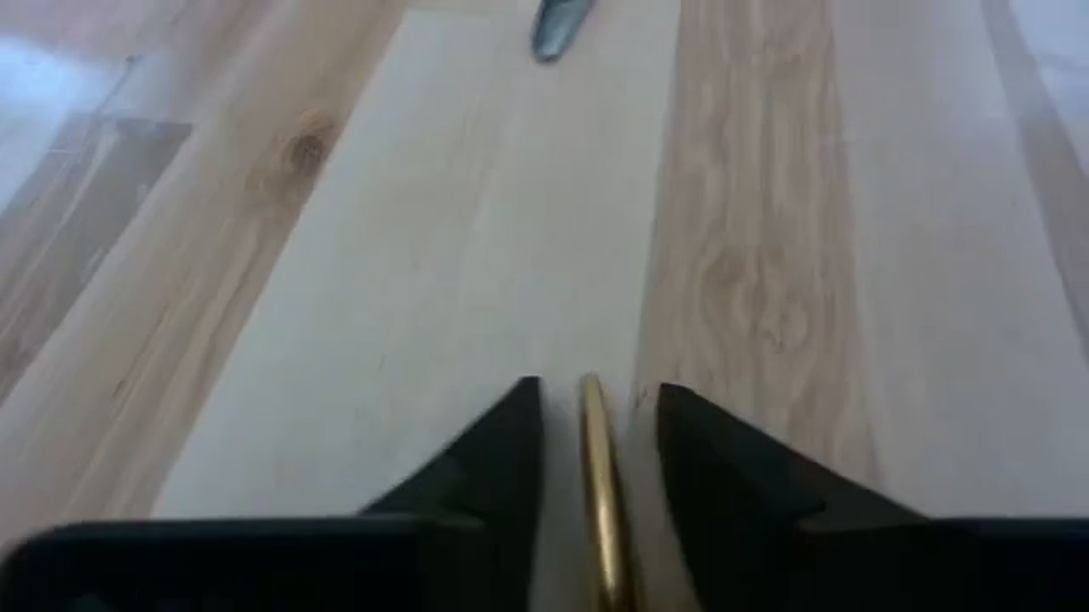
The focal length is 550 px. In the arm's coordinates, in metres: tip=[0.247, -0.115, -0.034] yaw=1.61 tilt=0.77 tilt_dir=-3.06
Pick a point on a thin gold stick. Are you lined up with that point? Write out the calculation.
Thin gold stick: pixel (596, 493)
Going straight down, the gripper lands at: (601, 407)
Offset right in the picture ≈ -0.002 m
Offset up in the picture ≈ -0.019 m
Picture right, in the arm's axes = (cos(yaw), sin(yaw)) = (cos(1.61), sin(1.61)) = (-0.039, 0.999)
Picture up, in the arm's axes = (-sin(yaw), cos(yaw)) = (-0.999, -0.039)
Move = offset right · picture right + offset up · picture up = -0.002 · (-0.039, 0.999) + (-0.019) · (-0.999, -0.039) = (0.019, -0.001) m
New position = tip + move = (0.247, -0.115) + (0.019, -0.001) = (0.266, -0.116) m
Distance to move = √(0.019² + (-0.001)²) = 0.019 m
Lined up (within 0.02 m)? 0.019 < 0.02, so yes
